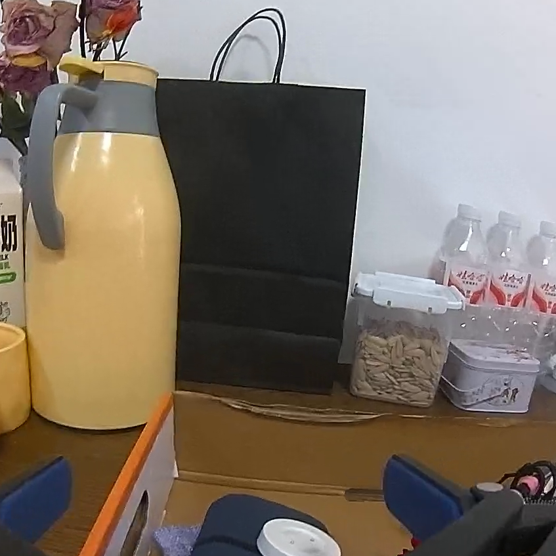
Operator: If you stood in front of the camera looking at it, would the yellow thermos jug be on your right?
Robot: yes
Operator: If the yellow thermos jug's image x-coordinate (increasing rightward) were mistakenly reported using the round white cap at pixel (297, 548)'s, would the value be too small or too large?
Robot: too large
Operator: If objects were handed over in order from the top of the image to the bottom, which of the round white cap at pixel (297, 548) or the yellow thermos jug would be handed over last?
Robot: the round white cap
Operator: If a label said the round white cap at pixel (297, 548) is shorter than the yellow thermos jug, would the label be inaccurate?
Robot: no
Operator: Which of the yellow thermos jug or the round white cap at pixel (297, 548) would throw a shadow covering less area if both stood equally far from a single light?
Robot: the round white cap
